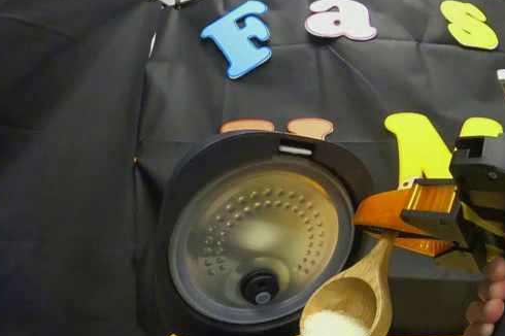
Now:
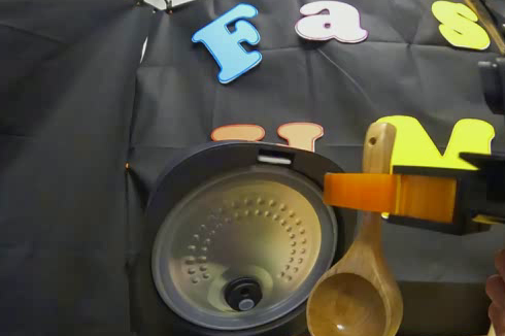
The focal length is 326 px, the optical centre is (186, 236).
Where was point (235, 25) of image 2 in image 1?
[244, 21]
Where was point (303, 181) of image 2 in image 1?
[323, 173]
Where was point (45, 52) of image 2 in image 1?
[54, 45]
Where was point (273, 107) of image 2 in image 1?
[283, 103]
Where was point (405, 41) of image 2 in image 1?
[414, 40]
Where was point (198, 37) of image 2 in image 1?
[207, 33]
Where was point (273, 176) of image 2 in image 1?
[293, 167]
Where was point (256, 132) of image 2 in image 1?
[266, 126]
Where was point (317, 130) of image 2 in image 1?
[328, 126]
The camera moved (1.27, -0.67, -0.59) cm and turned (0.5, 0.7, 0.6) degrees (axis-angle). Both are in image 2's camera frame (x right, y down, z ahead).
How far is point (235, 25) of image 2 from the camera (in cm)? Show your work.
Same point in image 1: (244, 21)
Lens distortion: too large to triangulate
Estimated depth ≈ 86.4 cm
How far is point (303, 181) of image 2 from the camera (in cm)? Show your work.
Same point in image 1: (323, 173)
Lens distortion: too large to triangulate
Estimated depth ≈ 27.4 cm
